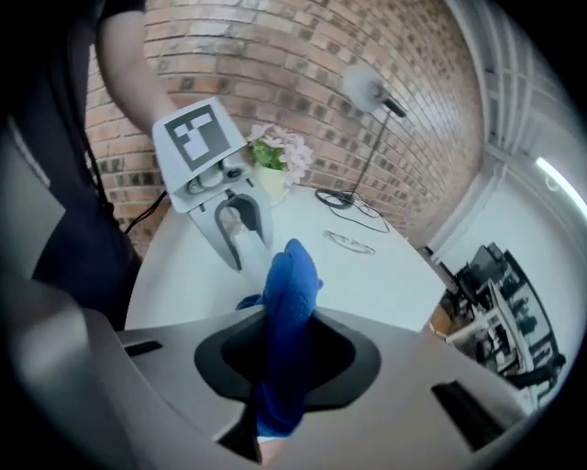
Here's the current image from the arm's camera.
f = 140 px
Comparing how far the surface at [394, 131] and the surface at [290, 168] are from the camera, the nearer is the surface at [290, 168].
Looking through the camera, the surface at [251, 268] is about 6.7 inches away.
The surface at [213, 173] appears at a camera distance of 5.2 inches.
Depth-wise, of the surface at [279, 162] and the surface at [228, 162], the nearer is the surface at [228, 162].
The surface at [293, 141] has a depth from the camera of 13.8 inches.
